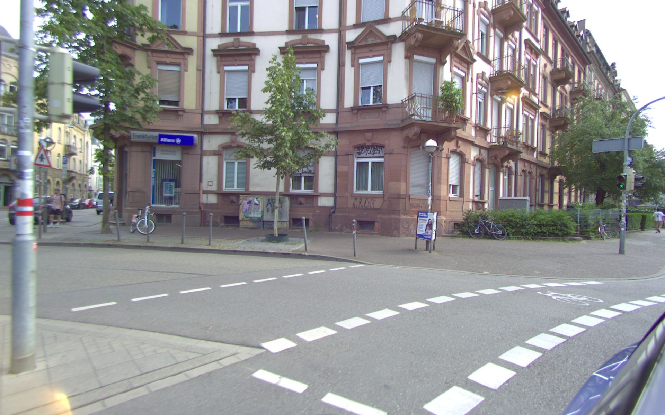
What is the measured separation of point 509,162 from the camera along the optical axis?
2060 cm

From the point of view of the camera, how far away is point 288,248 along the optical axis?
1011 cm

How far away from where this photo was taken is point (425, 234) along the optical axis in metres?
11.2

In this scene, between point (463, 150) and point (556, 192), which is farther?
point (556, 192)

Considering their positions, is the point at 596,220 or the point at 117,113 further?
the point at 596,220

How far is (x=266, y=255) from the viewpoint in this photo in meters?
9.79

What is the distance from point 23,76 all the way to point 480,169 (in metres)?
19.0

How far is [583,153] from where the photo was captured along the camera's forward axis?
21918 mm

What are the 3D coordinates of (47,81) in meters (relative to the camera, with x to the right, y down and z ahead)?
(-2.38, -1.00, 2.93)

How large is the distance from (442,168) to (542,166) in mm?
14885

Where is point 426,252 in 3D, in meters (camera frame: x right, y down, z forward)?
(3.04, 1.46, 10.59)

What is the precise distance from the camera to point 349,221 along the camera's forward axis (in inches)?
599

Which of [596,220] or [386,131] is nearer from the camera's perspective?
[386,131]

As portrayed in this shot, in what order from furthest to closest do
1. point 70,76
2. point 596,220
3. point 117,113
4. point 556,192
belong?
point 556,192
point 596,220
point 117,113
point 70,76

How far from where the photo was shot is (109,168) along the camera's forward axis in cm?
1291

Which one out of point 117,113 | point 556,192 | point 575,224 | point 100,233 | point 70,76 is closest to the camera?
point 70,76

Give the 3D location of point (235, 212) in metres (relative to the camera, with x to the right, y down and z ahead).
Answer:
(-4.40, 0.41, 16.26)

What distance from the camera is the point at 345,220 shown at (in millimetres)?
15277

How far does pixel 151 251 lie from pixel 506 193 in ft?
62.6

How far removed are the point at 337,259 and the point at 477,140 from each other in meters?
11.5

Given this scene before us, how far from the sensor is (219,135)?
16545 millimetres

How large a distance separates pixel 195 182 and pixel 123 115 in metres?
4.63

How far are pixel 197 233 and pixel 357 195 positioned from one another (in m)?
6.79
